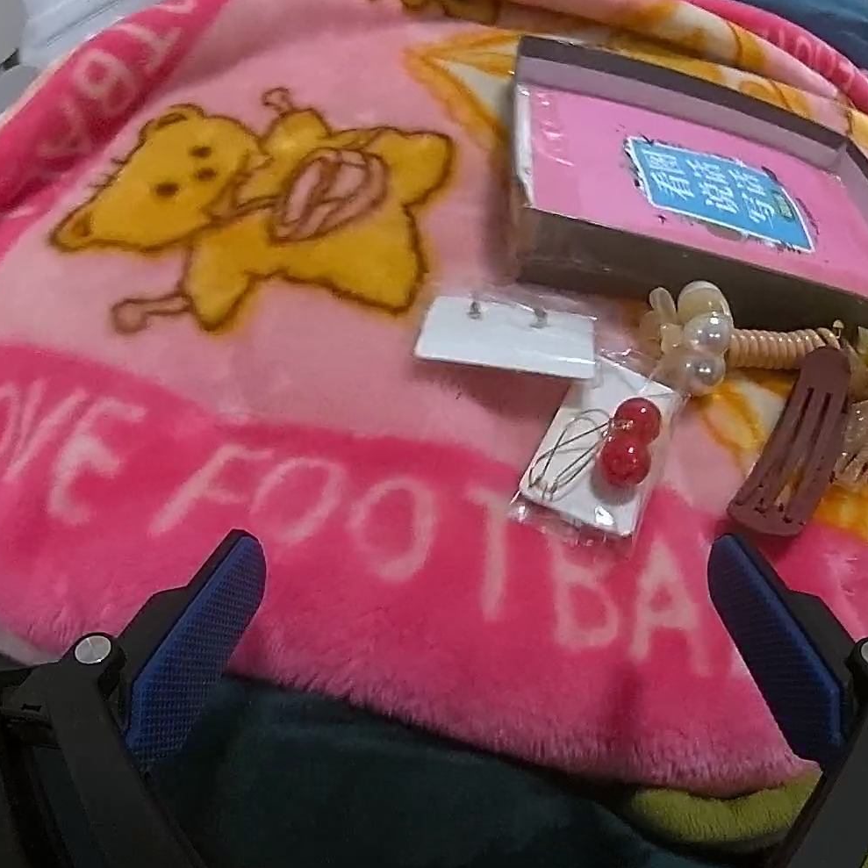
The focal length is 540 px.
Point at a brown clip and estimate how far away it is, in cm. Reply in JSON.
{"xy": [789, 467], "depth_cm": 19.1}
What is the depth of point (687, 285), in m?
0.21
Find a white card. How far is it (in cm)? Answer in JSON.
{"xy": [505, 348], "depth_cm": 19.7}
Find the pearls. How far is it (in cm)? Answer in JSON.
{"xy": [697, 340], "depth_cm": 19.5}
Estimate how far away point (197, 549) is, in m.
0.14
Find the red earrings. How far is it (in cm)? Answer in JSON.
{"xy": [626, 441], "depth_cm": 17.3}
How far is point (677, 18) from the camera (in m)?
0.42
